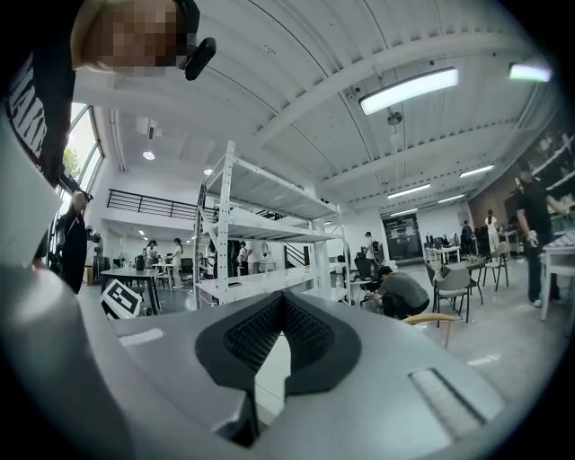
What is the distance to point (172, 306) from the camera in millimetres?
1994

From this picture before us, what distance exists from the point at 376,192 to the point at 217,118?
458.4 cm

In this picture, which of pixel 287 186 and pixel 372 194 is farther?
pixel 372 194

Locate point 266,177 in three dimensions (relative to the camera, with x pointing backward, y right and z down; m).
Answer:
(-1.049, -0.164, -0.400)

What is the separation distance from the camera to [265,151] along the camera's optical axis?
6.216 ft

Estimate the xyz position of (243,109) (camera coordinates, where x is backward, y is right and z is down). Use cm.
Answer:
(-131.9, -52.9, -145.8)

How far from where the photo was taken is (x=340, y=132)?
1754mm

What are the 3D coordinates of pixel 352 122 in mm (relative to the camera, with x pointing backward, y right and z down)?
(-1552, 949, -1504)

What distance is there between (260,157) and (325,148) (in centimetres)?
112.6

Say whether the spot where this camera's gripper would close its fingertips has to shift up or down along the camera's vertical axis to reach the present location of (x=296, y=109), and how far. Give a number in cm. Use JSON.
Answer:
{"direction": "up", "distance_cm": 141.1}

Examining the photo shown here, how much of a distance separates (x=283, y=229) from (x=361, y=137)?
2.082 m

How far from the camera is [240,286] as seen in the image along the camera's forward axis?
2.642 ft

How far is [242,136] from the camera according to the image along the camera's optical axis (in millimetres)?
1618

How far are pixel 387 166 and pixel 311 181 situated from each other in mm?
1671

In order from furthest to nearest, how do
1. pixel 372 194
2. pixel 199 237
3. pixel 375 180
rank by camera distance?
1. pixel 372 194
2. pixel 375 180
3. pixel 199 237

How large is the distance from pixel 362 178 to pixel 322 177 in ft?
3.413

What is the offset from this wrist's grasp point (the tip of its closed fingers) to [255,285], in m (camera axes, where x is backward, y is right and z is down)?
(-0.737, -0.199, 0.333)

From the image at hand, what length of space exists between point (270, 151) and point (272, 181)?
1.182 metres

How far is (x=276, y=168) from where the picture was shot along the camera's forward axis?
2.226 m

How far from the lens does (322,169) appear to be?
2731mm

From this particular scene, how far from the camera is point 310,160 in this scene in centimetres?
243.2

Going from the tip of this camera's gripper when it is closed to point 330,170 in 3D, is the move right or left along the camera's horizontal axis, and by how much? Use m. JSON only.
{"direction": "right", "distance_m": 0.961}

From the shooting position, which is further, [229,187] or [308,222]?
[308,222]

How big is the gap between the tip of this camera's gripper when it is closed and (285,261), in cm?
438.9

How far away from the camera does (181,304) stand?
2.206 meters

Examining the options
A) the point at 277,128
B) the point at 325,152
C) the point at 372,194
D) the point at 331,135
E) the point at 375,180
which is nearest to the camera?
the point at 277,128

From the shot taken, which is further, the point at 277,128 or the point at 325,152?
the point at 325,152
